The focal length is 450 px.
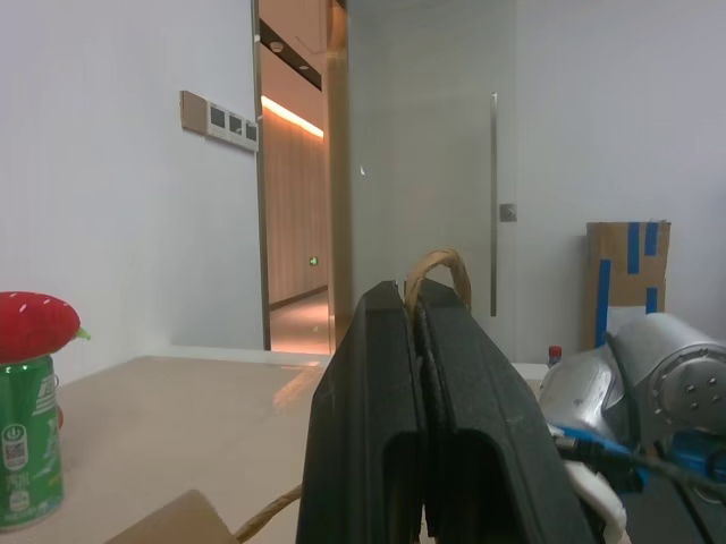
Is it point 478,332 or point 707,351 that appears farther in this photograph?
point 707,351

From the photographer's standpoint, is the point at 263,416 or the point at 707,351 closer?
the point at 707,351

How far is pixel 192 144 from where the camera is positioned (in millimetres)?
1015

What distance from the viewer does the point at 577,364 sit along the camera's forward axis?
294 millimetres

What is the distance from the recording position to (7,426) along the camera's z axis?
1.176 feet

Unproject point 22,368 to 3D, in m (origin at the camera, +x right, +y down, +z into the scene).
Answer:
(-0.284, 0.082, 0.368)

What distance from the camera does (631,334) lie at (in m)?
0.296

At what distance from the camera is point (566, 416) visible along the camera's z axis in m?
0.255

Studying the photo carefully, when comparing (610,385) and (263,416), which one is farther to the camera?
(263,416)

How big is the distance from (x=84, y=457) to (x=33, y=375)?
6.18 inches

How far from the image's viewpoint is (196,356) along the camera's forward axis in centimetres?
87.3

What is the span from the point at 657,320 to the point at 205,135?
101.5 cm

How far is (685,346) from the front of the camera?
259 millimetres

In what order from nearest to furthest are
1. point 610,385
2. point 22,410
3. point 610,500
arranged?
1. point 610,500
2. point 610,385
3. point 22,410

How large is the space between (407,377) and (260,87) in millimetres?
1382

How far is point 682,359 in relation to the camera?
25.6cm

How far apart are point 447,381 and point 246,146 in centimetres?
127.7

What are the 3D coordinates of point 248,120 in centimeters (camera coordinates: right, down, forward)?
(-31.8, -41.7, 124.3)

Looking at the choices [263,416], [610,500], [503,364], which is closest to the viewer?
[503,364]

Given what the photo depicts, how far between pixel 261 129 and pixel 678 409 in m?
1.259

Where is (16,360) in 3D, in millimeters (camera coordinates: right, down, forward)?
(-285, 75, 363)

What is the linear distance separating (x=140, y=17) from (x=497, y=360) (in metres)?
1.044

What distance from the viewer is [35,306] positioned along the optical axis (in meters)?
0.377
